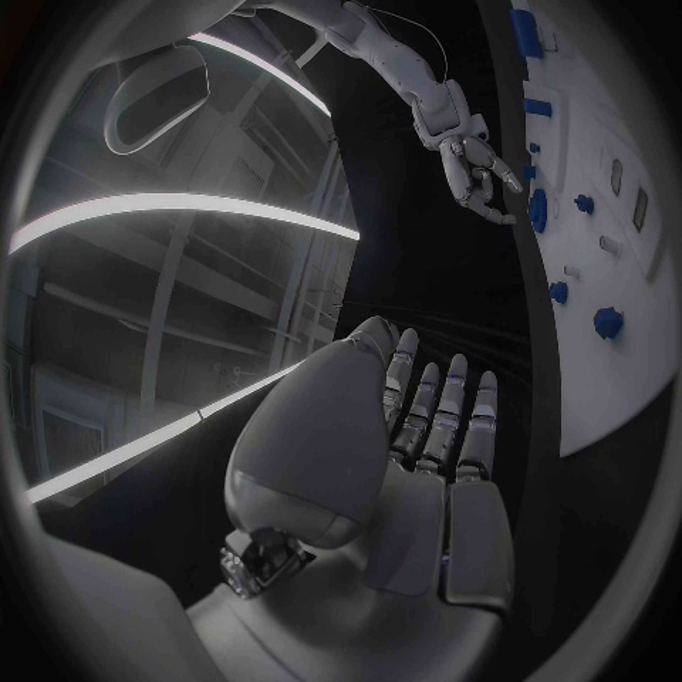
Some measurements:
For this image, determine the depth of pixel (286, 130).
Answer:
It's about 1.872 m away.
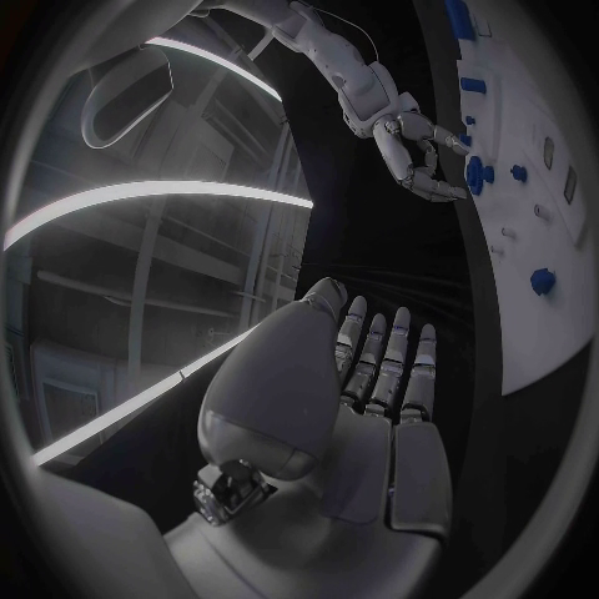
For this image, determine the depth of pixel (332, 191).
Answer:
It's about 1.228 m away.
